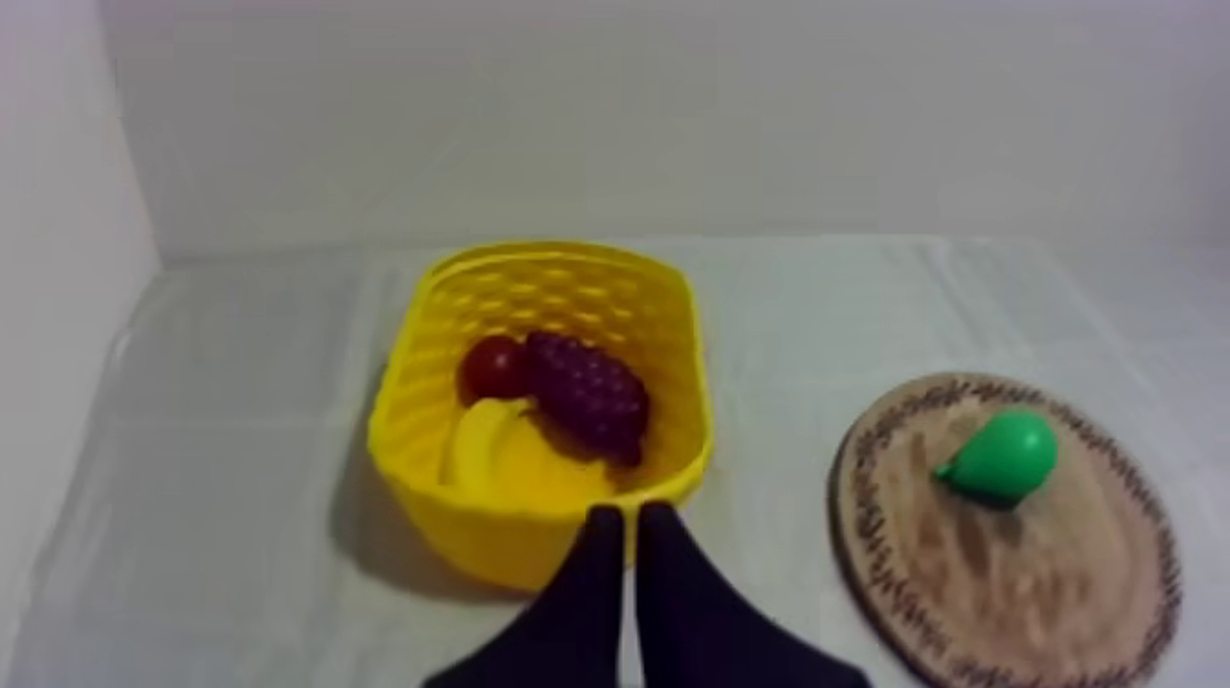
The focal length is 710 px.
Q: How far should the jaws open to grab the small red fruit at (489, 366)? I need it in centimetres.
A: I'd say 4.7 cm.
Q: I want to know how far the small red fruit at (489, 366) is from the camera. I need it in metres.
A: About 0.509 m.
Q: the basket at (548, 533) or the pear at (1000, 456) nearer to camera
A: Should be the basket.
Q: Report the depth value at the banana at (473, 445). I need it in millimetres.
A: Estimated at 467 mm.
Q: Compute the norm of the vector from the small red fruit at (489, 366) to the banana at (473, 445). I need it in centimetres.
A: It comes to 6.7 cm.
